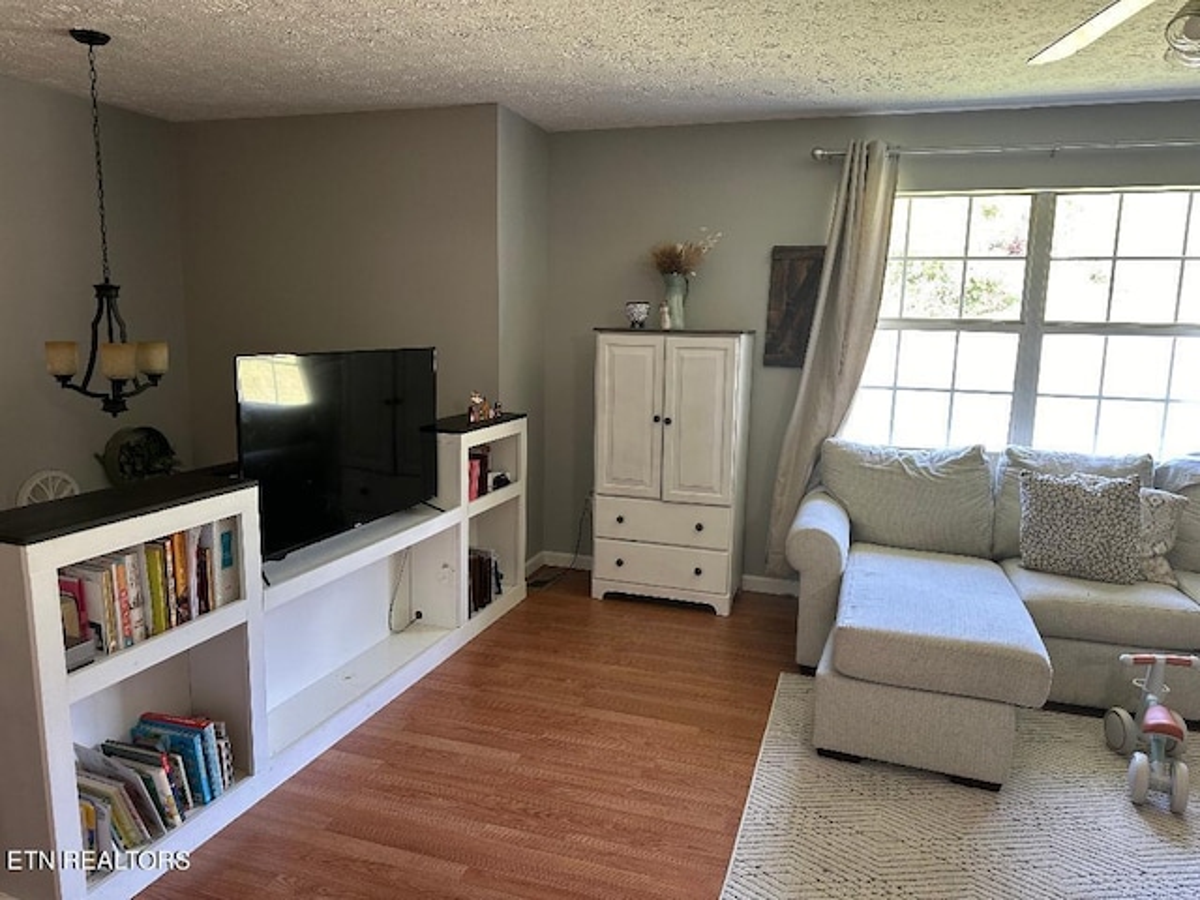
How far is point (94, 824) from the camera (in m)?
1.973
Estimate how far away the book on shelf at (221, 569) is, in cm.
230.1
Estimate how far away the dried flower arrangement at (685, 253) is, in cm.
407.0
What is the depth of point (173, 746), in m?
2.246
